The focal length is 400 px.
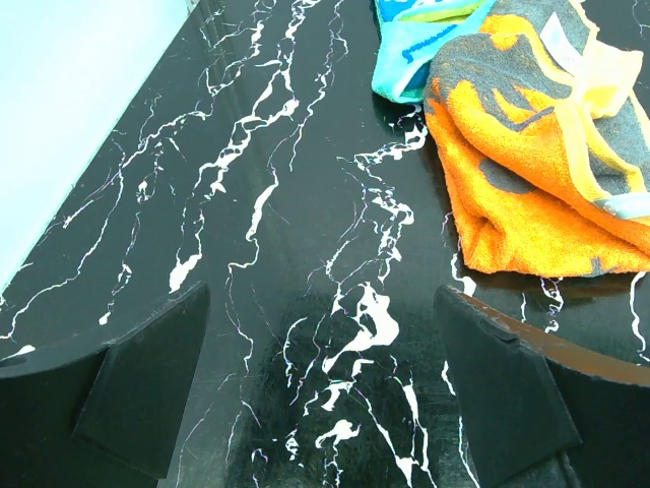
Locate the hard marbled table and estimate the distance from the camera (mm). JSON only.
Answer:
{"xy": [254, 153], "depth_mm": 303}

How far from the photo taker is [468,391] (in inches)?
4.61

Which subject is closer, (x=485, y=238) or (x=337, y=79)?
(x=485, y=238)

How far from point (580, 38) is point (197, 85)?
1.078 ft

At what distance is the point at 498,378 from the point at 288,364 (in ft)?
0.46

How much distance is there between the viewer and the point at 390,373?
213mm

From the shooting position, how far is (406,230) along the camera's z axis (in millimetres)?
258

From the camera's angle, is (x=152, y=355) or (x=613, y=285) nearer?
(x=152, y=355)

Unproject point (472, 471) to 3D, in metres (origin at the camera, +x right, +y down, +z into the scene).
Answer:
(0.070, 0.106, 0.187)

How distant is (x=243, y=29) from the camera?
392 mm

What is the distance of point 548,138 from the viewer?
21.8cm

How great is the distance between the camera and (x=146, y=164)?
1.000 feet

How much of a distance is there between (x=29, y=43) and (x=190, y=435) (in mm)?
295

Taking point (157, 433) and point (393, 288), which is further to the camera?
point (393, 288)

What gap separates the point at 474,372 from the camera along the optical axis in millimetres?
113

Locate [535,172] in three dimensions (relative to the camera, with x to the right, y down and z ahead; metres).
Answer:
(0.116, -0.042, 0.217)

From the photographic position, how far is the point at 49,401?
63 mm

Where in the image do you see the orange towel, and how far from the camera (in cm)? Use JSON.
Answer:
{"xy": [528, 193], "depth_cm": 23.0}

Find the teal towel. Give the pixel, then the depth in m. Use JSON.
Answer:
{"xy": [416, 41], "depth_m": 0.330}

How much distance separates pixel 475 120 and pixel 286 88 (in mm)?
166
